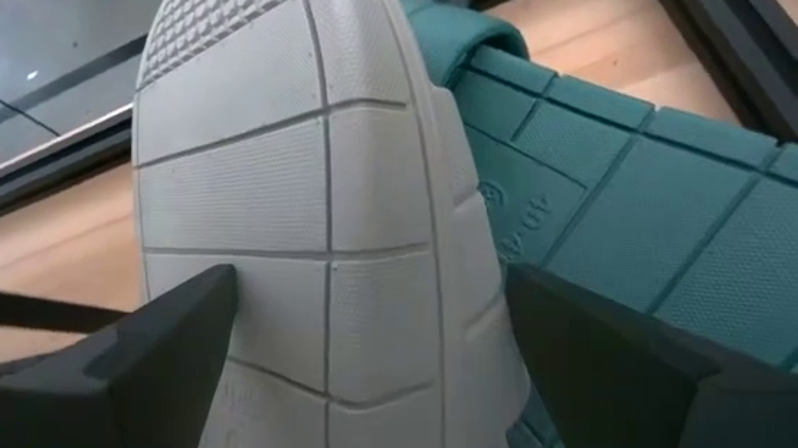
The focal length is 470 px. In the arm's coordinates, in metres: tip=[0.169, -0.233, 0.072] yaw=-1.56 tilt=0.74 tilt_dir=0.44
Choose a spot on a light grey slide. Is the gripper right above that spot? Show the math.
Light grey slide: at (307, 211)
Going straight down, the gripper lands at: (381, 278)
Offset right in the picture ~ -0.007 m
Offset up in the picture ~ 0.010 m
Picture right, in the arm's axes = (cos(yaw), sin(yaw)) = (cos(-1.56), sin(-1.56)) = (0.011, -1.000)
Picture up, in the arm's axes = (-sin(yaw), cos(yaw)) = (1.000, 0.011)
Move = offset right * picture right + offset up * picture up = -0.007 * (0.011, -1.000) + 0.010 * (1.000, 0.011) = (0.010, 0.007) m
New position = tip + move = (0.169, -0.233) + (0.010, 0.007) = (0.179, -0.226) m
Distance to move = sqrt(0.010**2 + 0.007**2) = 0.012 m
Lined up (within 0.02 m)? 0.012 < 0.02, so yes
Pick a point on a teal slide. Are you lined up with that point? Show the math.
Teal slide: at (625, 183)
Going straight down, the gripper lands at: (381, 278)
Offset right in the picture ~ 0.060 m
Offset up in the picture ~ 0.027 m
Picture right, in the arm's axes = (cos(yaw), sin(yaw)) = (cos(-1.56), sin(-1.56)) = (0.011, -1.000)
Picture up, in the arm's axes = (-sin(yaw), cos(yaw)) = (1.000, 0.011)
Move = offset right * picture right + offset up * picture up = 0.060 * (0.011, -1.000) + 0.027 * (1.000, 0.011) = (0.028, -0.060) m
New position = tip + move = (0.169, -0.233) + (0.028, -0.060) = (0.197, -0.293) m
Distance to move = sqrt(0.028**2 + (-0.060)**2) = 0.066 m
Lined up (within 0.02 m)? 0.066 >= 0.02, so no
